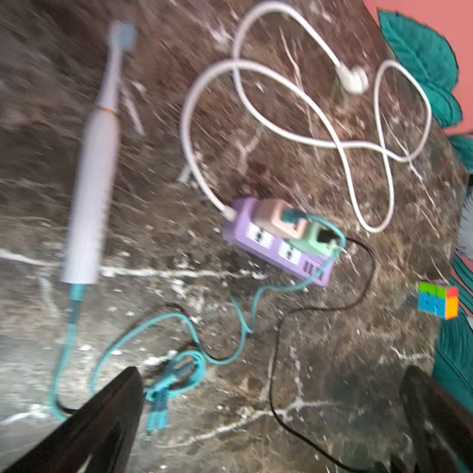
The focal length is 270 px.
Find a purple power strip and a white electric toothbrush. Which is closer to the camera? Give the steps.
Purple power strip: pixel (241, 232), depth ≈ 28.2 cm
White electric toothbrush: pixel (94, 183), depth ≈ 21.4 cm
Compare the depths: 21.4 < 28.2
Closer to the camera: white electric toothbrush
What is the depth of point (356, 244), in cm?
44.6
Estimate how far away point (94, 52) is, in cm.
22.8
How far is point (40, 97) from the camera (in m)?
0.21
